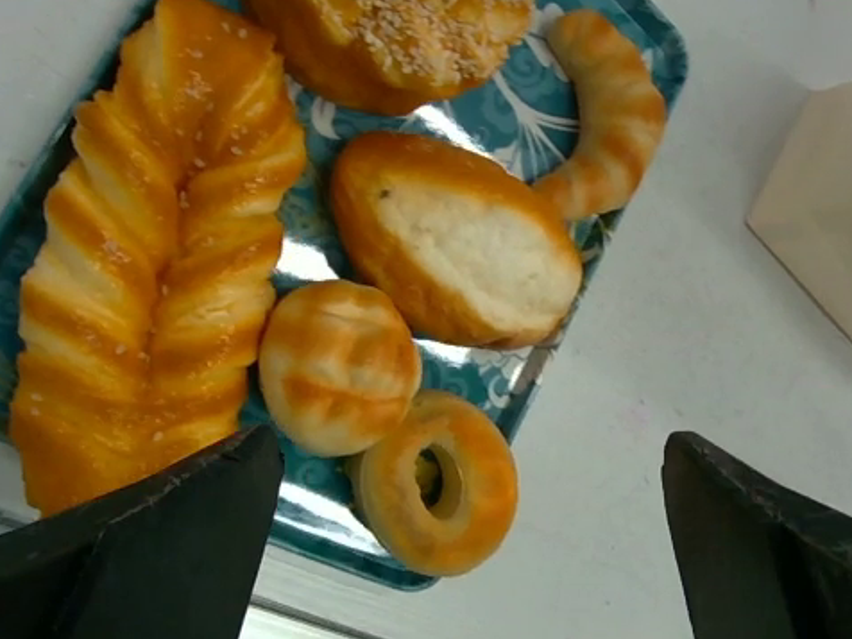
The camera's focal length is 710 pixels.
**Question:** What lateral offset separates the round pastry at 340,369 from the gripper's fingertips? Measure in millimetres.
**Answer:** left: 62

**Question:** So if I just push forward from here, do I pass within 40 mm of the teal tray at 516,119?
**Answer:** Nope.

**Question:** Left or right: which way must the jaws travel to line up with the croissant at 145,289?
**Answer:** left

**Question:** Where along the depth axis is the teal tray, counting from the camera? Measure in millimetres.
**Answer:** 402

**Question:** how far is the round pastry at 340,369 in front of gripper along the direction its pointing
Measure in millimetres.
**Answer:** 111

**Question:** tcp to the croissant at 145,289 along the approach axis, how far
Measure in millimetres.
**Answer:** 124

